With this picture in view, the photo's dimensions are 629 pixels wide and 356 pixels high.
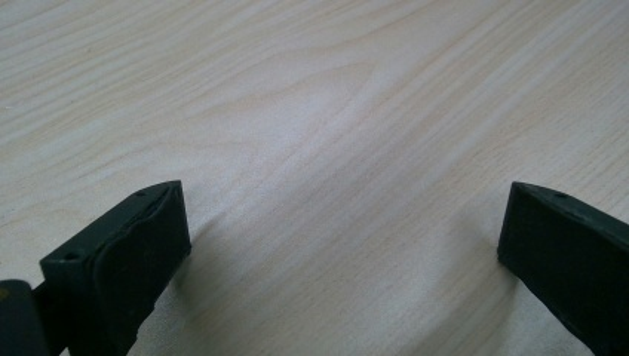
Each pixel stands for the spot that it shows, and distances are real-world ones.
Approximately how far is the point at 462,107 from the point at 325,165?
0.185ft

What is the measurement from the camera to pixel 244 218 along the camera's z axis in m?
0.10

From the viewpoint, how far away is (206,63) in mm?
130

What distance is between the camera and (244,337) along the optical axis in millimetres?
89

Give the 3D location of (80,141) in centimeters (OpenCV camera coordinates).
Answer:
(-8.4, -1.3, 11.5)

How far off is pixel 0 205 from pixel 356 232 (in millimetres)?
116

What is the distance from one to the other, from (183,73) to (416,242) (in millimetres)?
108

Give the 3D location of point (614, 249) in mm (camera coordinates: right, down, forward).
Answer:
(53, 13, 56)

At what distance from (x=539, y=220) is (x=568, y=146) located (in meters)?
0.06

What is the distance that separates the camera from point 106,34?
0.453 ft

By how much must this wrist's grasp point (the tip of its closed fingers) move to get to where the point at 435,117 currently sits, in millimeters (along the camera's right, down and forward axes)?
(35, -30, 4)

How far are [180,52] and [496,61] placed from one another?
12.9 cm

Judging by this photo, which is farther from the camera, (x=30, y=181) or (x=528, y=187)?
(x=30, y=181)

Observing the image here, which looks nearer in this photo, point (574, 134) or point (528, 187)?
point (528, 187)

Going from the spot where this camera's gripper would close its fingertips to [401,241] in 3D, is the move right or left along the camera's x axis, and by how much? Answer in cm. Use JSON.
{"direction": "right", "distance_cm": 1.7}

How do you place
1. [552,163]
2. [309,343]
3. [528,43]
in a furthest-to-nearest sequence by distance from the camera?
1. [528,43]
2. [552,163]
3. [309,343]

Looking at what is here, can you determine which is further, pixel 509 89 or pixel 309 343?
pixel 509 89

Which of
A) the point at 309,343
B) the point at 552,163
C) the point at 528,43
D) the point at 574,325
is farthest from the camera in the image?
the point at 528,43

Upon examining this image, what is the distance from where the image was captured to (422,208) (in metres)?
0.10

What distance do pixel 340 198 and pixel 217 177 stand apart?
42 millimetres

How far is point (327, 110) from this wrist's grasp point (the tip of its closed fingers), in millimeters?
33

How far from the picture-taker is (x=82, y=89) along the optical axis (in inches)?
4.93

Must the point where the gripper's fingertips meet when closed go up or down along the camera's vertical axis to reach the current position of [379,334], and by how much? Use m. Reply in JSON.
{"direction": "down", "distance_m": 0.036}

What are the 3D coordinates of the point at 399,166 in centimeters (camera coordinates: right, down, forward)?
(2.9, -0.4, 11.0)

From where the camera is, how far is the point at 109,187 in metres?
0.11

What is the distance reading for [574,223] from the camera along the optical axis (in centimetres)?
6.3

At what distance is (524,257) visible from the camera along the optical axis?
3.01 inches
